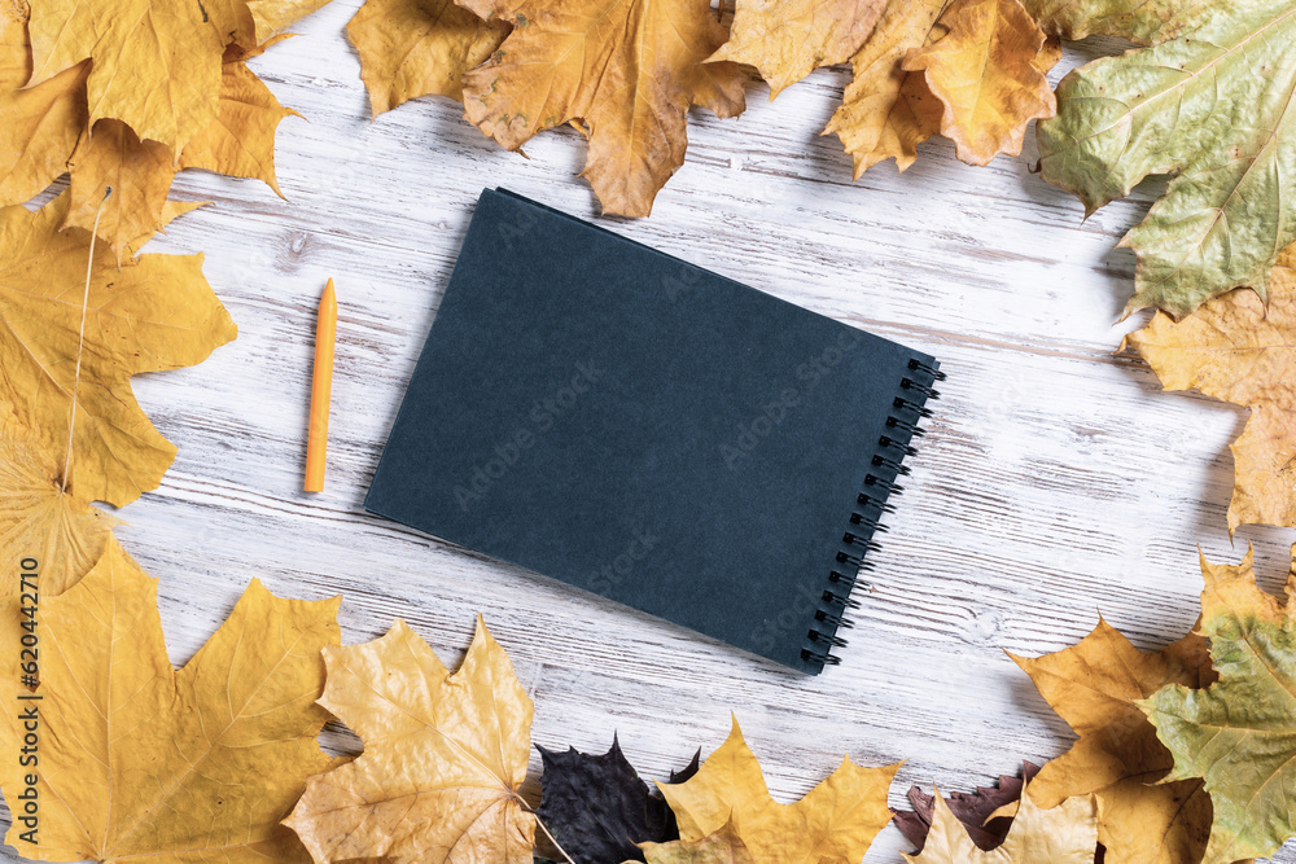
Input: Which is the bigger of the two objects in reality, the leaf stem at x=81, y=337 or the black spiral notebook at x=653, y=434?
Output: The black spiral notebook wins.
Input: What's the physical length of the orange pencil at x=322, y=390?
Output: It's 0.091 m long.
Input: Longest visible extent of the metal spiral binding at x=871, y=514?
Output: I'd guess 0.138 m.
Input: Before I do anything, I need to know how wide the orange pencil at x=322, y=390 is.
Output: I'd put it at 0.009 m.
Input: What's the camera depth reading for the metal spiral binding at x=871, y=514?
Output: Roughly 0.402 m.
